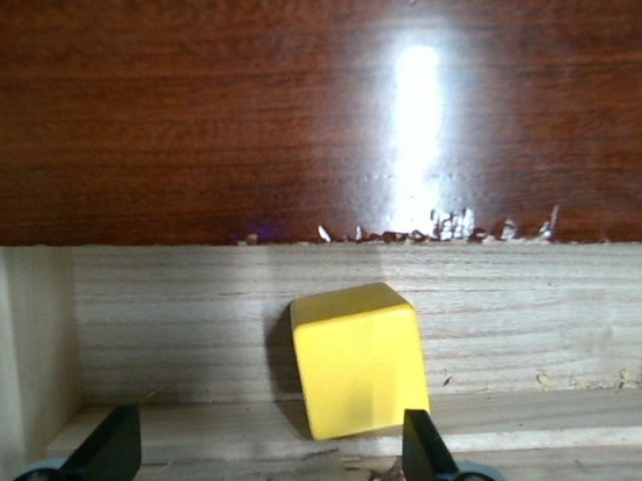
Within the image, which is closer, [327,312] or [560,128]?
[560,128]

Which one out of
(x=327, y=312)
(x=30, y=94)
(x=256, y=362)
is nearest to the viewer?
(x=30, y=94)

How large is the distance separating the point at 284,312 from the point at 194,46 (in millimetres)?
133

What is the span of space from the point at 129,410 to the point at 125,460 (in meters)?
0.015

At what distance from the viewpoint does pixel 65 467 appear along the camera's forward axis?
4.30 inches

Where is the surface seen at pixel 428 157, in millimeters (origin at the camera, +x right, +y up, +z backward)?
(31, 24, -134)

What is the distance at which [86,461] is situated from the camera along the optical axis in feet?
0.367

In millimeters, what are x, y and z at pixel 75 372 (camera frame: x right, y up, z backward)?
(-120, -64, -211)

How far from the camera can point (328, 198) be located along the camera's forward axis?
0.433 feet

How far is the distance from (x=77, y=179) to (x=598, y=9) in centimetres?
15.9

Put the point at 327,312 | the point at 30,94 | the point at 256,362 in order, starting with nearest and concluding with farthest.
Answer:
the point at 30,94 → the point at 327,312 → the point at 256,362

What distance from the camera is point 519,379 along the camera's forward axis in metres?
0.238

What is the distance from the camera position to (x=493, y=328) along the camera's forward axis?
23.3 centimetres

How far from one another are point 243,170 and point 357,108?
3.7cm

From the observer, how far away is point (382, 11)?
13.0 centimetres

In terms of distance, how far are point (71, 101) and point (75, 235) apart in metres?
0.038

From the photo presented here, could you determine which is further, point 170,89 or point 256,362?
point 256,362

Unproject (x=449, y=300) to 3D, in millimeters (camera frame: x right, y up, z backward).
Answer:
(65, -31, -230)

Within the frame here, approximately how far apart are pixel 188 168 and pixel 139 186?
0.049 feet

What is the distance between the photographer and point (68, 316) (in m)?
0.207

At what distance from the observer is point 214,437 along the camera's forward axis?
193mm

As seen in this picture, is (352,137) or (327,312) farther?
(327,312)

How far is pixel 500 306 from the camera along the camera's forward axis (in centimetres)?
23.3
